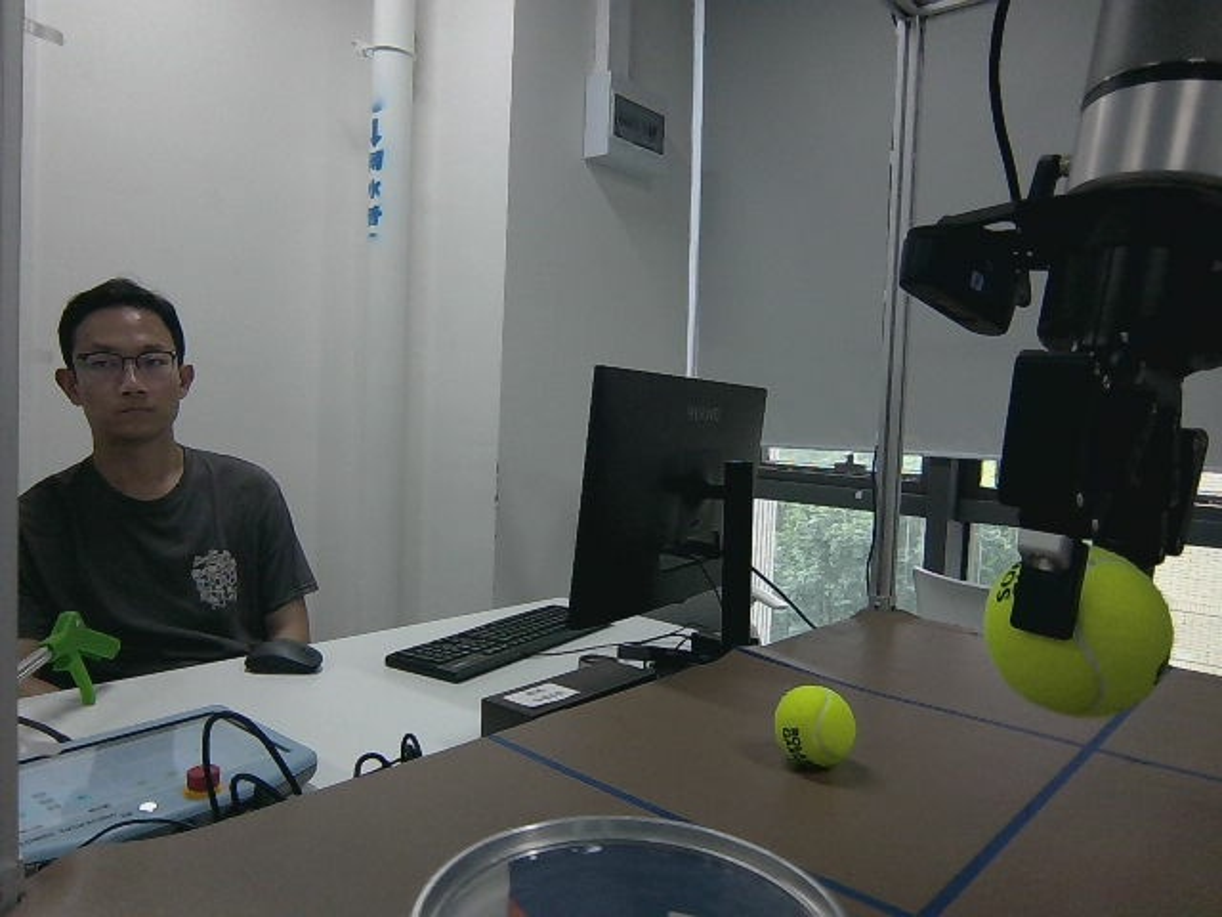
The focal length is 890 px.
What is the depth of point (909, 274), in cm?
39.2
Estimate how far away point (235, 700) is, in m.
1.141
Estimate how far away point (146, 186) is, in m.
2.222
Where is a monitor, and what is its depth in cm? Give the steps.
Location: (673, 440)
Endpoints: (660, 606), (685, 376)
Apparent span = √((685 − 660)² + (606 − 376)²) = 231 px
Real span ≈ 31.4 cm
Distance from the camera = focal length × real span / apparent span = 890 × 31.4 / 231 = 121.0 cm
